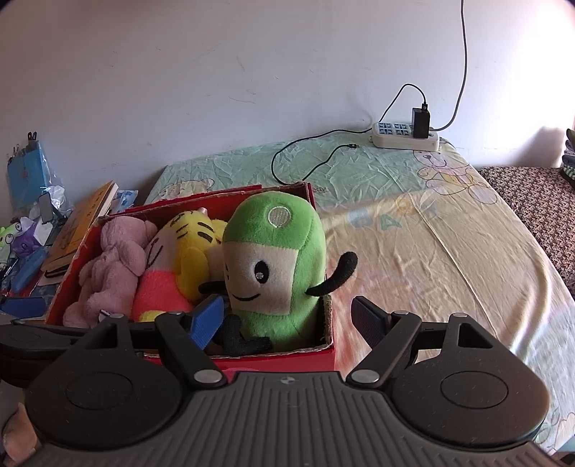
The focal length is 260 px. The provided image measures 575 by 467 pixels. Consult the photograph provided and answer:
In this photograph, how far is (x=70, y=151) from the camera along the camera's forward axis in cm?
59.1

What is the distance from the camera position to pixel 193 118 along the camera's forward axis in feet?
1.993

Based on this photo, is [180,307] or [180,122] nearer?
[180,307]

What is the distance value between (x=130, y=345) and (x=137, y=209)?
0.279 meters

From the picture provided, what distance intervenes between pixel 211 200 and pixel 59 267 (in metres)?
0.438

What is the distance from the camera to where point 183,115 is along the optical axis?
0.598 metres

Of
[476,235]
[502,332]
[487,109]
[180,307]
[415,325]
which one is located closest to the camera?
[415,325]

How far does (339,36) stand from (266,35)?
0.171 meters

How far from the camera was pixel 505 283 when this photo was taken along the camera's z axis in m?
0.283

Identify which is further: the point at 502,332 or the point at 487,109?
the point at 487,109

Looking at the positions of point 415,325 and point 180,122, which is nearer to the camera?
point 415,325

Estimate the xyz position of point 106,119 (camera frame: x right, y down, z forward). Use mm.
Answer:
(-501, -311, 560)

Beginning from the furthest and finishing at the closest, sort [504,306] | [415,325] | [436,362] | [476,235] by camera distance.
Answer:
[476,235], [504,306], [415,325], [436,362]

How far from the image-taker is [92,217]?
1.571 ft

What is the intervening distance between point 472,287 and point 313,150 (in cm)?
45.5

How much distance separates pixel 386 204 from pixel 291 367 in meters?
0.347

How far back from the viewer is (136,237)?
10.15 inches

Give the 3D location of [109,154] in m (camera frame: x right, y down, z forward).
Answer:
(-0.524, -0.229, 0.629)

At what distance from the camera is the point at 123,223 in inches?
10.01

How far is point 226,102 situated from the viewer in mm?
591

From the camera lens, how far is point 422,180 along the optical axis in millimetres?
478

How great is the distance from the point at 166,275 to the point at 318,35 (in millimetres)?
592

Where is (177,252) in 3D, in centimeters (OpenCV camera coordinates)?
(-10.3, 1.8, 23.2)
